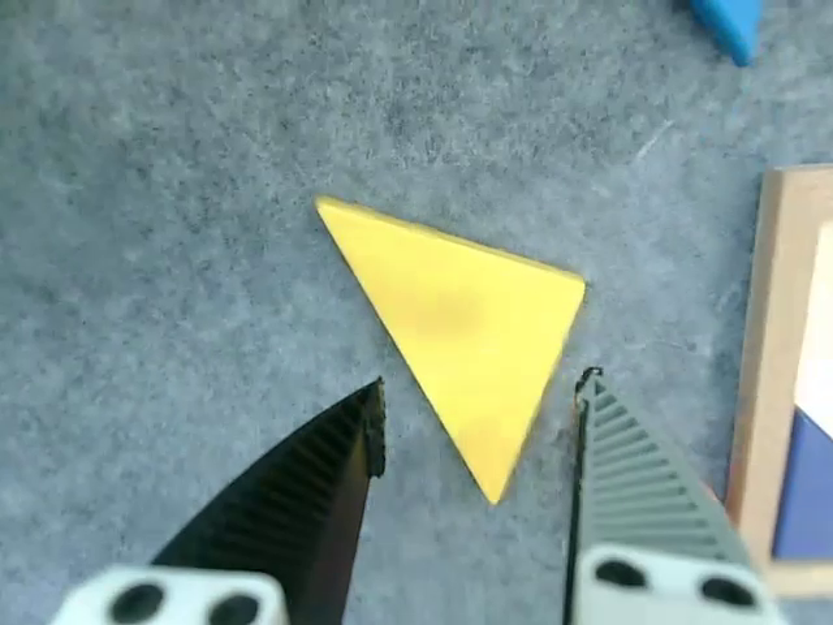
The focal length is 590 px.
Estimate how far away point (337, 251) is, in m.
0.15
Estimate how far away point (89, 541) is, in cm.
18.7
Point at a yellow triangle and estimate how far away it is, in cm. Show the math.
Location: (478, 318)
Opposite edges: (402, 353), (548, 267)
Size in the image = √((548 − 402)² + (353 − 267)²) = 169 px
True size ≈ 4.3 cm
Distance from the camera = focal length × true size / size in the image = 590 × 4.3 / 169 = 15.0 cm
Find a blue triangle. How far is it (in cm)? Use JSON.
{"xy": [805, 527], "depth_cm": 16.2}
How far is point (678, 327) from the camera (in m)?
0.15
